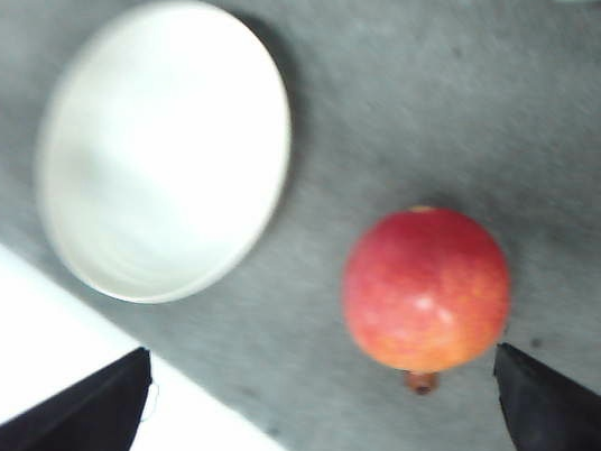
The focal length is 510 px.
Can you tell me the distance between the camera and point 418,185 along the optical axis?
0.957 feet

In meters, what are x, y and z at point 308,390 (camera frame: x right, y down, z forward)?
(0.005, 0.101, 0.307)

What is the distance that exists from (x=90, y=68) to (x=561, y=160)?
12.73 inches

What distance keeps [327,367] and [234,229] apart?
10.6cm

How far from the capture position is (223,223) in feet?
1.112

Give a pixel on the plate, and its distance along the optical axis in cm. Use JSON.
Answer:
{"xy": [163, 146], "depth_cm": 37.1}

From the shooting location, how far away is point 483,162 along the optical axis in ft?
0.912

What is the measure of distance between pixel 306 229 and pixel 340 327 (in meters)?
0.064

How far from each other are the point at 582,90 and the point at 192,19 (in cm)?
24.6

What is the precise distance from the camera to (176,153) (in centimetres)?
36.5

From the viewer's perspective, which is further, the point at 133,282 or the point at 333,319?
the point at 133,282

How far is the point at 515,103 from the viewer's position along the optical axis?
27.4 centimetres

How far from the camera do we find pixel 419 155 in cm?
29.3

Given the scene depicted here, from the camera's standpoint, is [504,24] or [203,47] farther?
[203,47]

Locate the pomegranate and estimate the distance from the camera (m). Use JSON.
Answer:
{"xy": [426, 288], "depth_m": 0.212}

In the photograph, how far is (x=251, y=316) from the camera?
328 mm

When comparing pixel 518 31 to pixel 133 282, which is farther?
pixel 133 282

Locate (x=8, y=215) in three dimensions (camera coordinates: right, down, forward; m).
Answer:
(-0.243, -0.008, 0.437)

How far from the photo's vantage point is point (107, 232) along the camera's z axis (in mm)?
376
